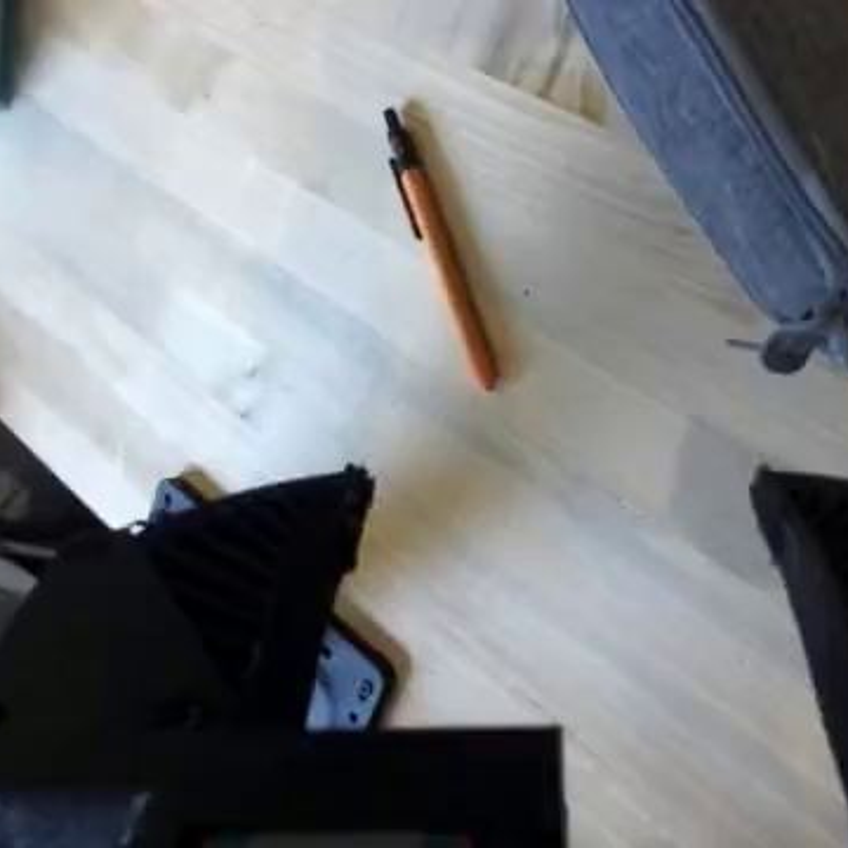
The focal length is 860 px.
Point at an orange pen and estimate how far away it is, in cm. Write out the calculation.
Position in the image: (418, 199)
Opposite edges: (387, 112), (489, 388)
Size in the image = √((489 − 387)² + (388 − 112)²) = 294 px
Physical size ≈ 14.4 cm
Distance from the camera = focal length × physical size ÷ size in the image = 860 × 14.4 ÷ 294 = 42.1 cm
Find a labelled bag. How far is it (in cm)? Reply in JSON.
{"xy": [802, 133], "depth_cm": 24.2}
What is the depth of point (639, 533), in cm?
37.5
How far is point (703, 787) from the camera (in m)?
0.370
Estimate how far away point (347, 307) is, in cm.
45.0
